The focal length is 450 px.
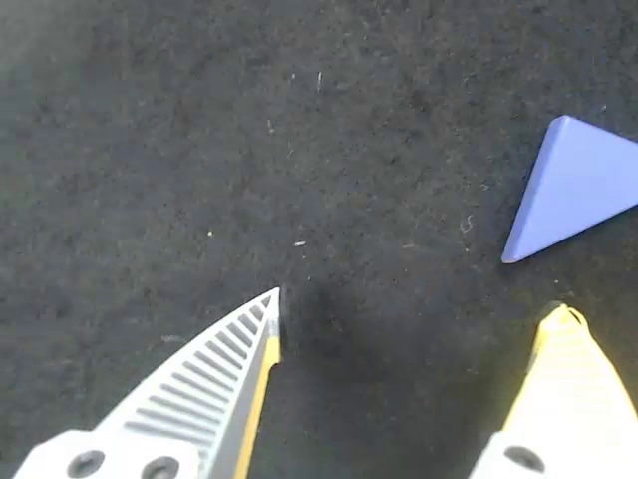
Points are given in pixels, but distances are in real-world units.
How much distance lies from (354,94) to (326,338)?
0.253ft

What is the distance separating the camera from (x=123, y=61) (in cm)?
13.9

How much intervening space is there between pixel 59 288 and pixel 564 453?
136 millimetres

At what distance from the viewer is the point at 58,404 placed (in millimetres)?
139

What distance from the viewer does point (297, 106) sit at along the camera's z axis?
142 mm

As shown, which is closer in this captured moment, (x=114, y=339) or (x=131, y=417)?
(x=131, y=417)

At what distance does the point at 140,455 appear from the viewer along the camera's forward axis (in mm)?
72

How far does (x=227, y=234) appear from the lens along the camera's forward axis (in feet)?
0.46

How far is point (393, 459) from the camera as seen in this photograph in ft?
0.47

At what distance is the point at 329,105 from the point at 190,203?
0.05m

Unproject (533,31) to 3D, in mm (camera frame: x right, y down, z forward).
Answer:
(72, -64, 145)

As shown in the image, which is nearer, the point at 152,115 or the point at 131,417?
the point at 131,417

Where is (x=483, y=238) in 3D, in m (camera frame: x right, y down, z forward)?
(0.056, 0.001, 0.145)

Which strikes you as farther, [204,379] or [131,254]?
[131,254]

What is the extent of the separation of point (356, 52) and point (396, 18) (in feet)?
0.05

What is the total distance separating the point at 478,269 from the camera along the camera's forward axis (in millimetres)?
145

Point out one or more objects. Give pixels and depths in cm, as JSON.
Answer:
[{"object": "purple triangle", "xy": [573, 184], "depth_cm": 13.7}]

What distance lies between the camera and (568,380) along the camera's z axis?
0.10 meters
